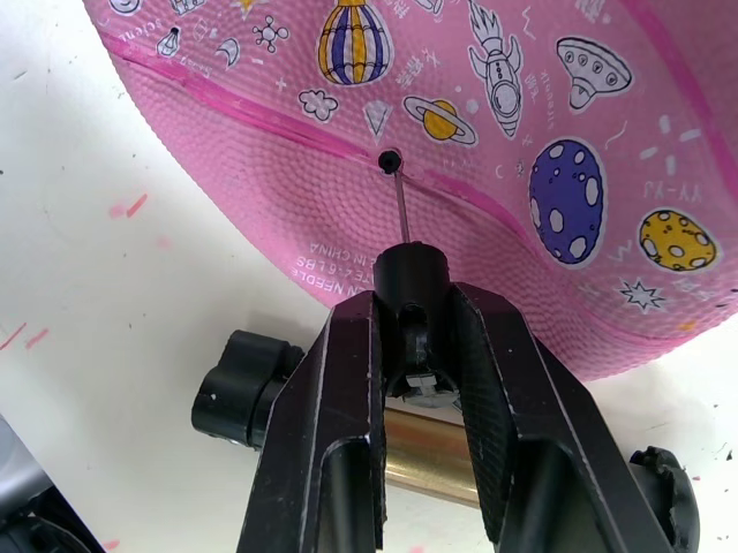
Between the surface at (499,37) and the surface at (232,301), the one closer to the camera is the surface at (499,37).
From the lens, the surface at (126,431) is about 21 centimeters away.
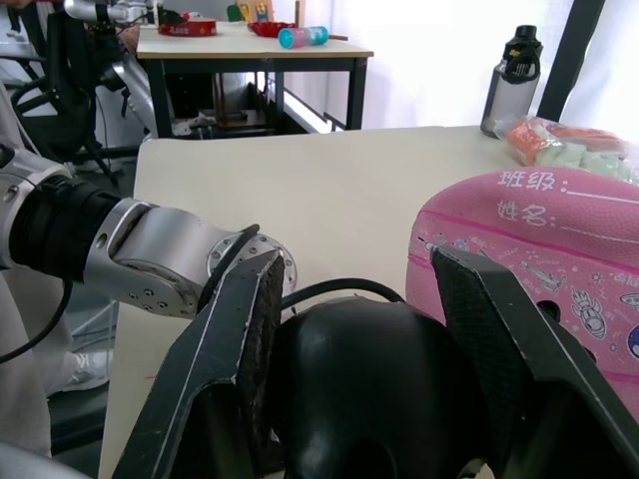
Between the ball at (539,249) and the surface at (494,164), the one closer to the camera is the ball at (539,249).
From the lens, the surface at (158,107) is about 125 centimeters away.
